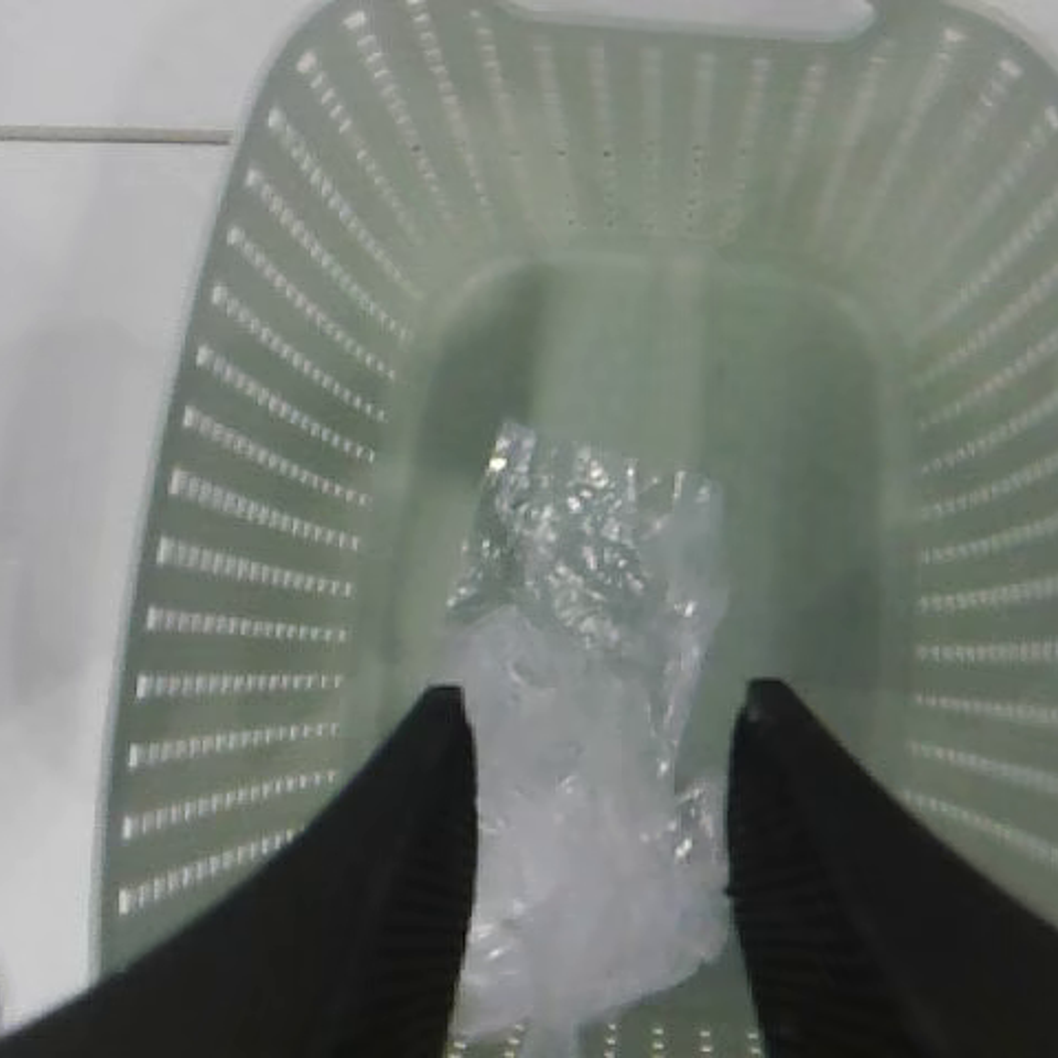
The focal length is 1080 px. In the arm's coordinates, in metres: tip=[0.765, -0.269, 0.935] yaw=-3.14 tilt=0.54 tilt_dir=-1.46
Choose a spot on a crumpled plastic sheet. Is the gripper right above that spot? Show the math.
Crumpled plastic sheet: at (585, 730)
Spot straight below the gripper: (621, 656)
Gap right in the picture ≈ -0.008 m
Gap up in the picture ≈ -0.017 m
Picture right, in the arm's axes = (cos(yaw), sin(yaw)) = (cos(-3.14), sin(-3.14)) = (-1.000, -0.002)
Picture up, in the arm's axes = (-sin(yaw), cos(yaw)) = (0.002, -1.000)
Move = gap right · picture right + gap up · picture up = -0.008 · (-1.000, -0.002) + (-0.017) · (0.002, -1.000) = (0.008, 0.017) m
Goal = tip + move = (0.765, -0.269) + (0.008, 0.017) = (0.773, -0.252) m
Distance to move = √(0.008² + 0.017²) = 0.019 m
Lined up (within 0.02 m)? 0.019 < 0.02, so yes
